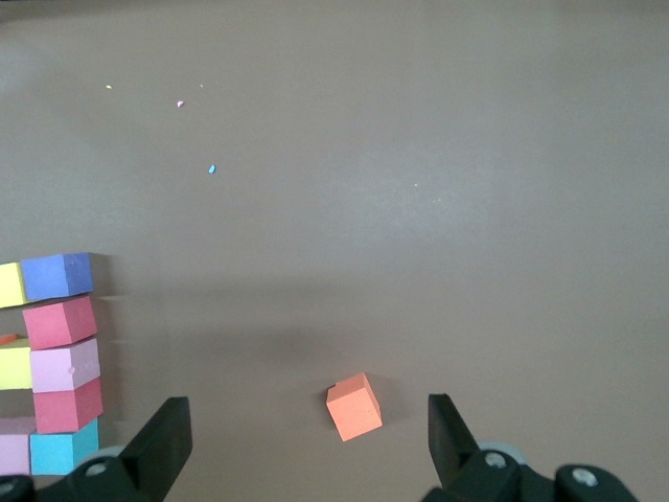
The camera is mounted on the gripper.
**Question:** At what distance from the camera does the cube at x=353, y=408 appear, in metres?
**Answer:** 0.556

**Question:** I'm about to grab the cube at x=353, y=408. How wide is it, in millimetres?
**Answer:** 67

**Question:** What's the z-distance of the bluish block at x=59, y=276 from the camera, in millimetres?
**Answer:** 562

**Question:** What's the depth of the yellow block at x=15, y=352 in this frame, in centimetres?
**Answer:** 57.1

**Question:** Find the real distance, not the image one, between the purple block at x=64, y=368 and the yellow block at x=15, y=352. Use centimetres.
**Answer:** 7.8

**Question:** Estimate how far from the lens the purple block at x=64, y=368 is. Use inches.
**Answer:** 22.2

